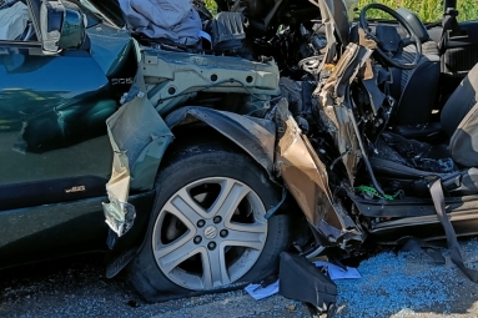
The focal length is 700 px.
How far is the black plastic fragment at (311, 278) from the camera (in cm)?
334.8
